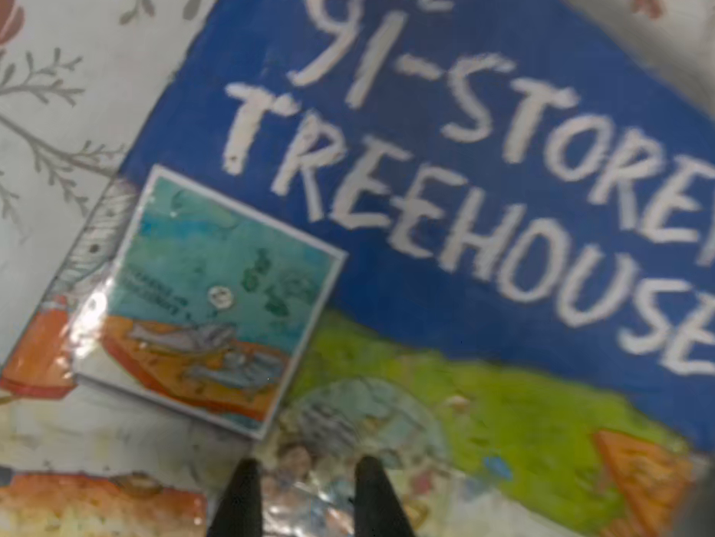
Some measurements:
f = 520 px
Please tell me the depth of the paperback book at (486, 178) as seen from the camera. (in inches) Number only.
3.9
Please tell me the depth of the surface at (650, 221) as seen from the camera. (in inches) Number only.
4.2
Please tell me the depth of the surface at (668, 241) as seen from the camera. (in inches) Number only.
4.3
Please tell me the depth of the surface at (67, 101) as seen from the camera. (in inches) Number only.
3.9
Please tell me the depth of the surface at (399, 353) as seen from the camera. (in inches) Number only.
4.2
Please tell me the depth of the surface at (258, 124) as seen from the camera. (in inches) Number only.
3.5
